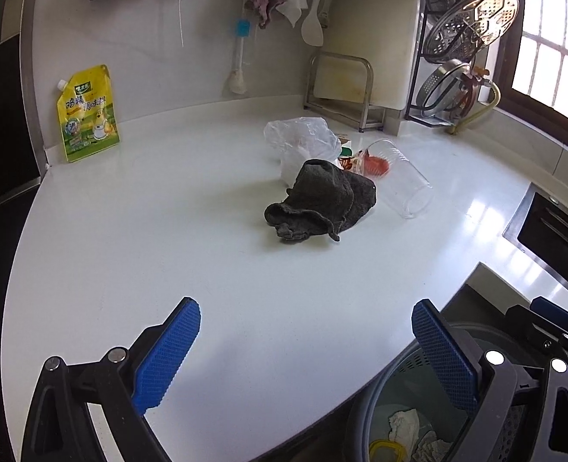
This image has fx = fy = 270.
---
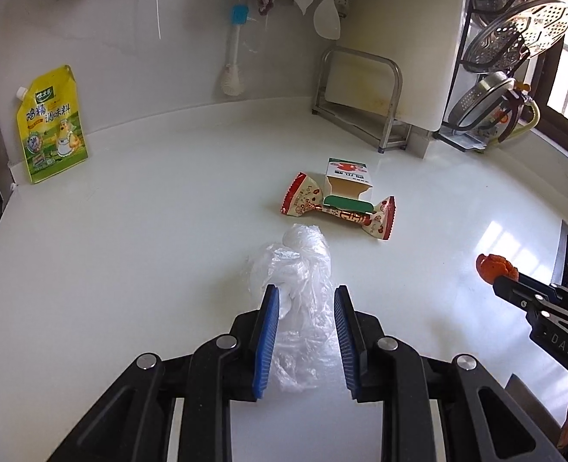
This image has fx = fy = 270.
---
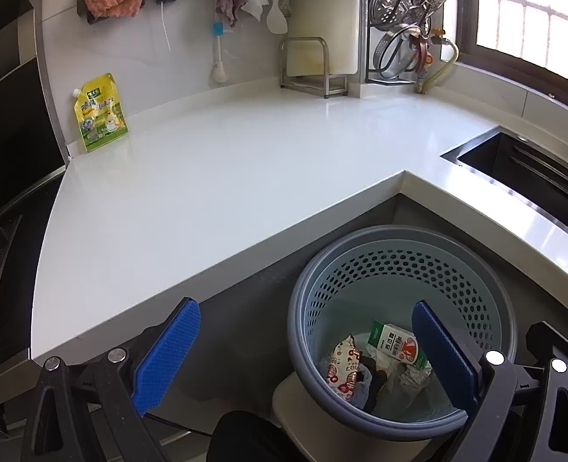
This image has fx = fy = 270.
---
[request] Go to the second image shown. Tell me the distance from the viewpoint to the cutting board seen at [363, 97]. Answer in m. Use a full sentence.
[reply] The cutting board seen at [363, 97] sits 0.438 m from the camera.
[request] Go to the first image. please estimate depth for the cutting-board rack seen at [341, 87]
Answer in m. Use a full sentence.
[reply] The distance between the lens and the cutting-board rack seen at [341, 87] is 0.553 m.
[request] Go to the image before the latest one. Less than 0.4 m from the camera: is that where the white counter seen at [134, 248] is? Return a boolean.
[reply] True
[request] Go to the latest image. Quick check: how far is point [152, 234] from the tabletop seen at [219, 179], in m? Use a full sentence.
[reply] The vector from point [152, 234] to the tabletop seen at [219, 179] has a length of 0.116 m.
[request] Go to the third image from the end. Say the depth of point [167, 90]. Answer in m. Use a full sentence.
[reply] In camera coordinates, point [167, 90] has a depth of 0.477 m.
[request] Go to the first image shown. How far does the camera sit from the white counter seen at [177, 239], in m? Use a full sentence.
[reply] The distance between the camera and the white counter seen at [177, 239] comes out to 0.248 m.
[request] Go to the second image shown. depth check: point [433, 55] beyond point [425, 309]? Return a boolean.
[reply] True
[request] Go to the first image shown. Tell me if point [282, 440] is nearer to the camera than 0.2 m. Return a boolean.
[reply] True
